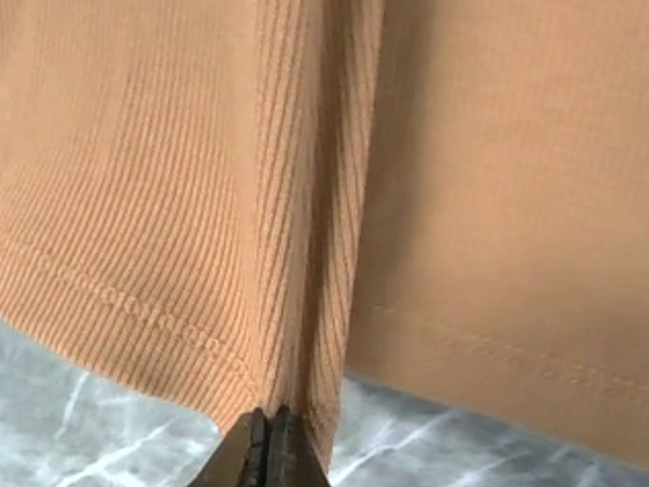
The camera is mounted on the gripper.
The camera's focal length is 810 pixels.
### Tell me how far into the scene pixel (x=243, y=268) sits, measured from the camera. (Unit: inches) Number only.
6.3

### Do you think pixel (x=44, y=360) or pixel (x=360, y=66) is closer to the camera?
pixel (x=360, y=66)

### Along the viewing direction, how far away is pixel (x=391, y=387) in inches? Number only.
6.7

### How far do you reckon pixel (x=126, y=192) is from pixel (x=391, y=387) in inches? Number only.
2.7

